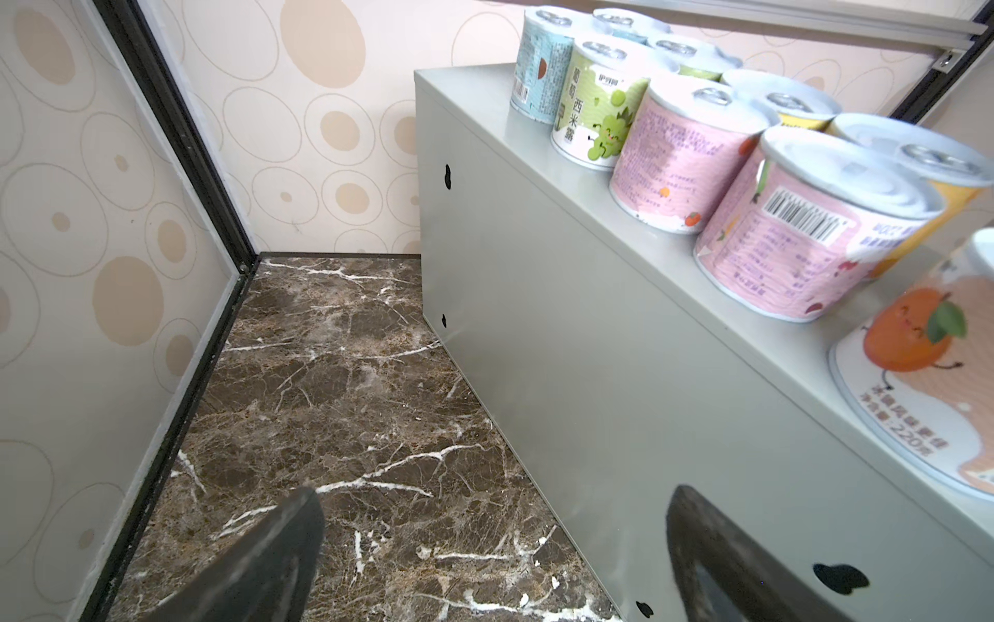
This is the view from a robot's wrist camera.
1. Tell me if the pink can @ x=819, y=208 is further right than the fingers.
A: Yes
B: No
A: Yes
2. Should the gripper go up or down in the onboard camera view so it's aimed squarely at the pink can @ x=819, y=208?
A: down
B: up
B: up
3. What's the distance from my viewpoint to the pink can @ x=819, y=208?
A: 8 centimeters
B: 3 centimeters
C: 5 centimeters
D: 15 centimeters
D: 15 centimeters
